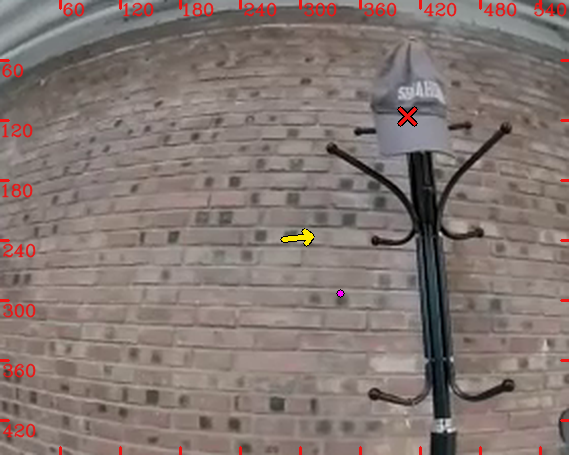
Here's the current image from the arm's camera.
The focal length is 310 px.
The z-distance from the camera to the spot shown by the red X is 0.49 meters.
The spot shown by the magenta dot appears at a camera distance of 0.85 meters.
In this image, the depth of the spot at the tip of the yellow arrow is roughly 0.94 meters.
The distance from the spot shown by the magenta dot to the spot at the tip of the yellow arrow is 0.19 meters.
